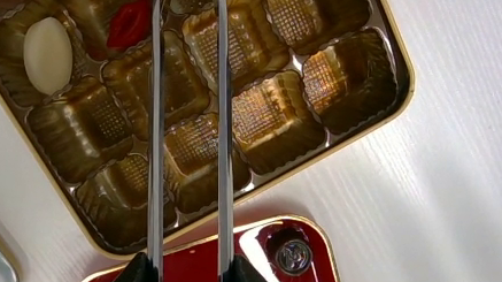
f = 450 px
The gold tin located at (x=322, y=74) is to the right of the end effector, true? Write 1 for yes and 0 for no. 1
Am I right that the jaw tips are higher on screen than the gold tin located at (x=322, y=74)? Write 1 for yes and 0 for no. 0
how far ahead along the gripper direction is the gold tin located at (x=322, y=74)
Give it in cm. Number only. 14.5
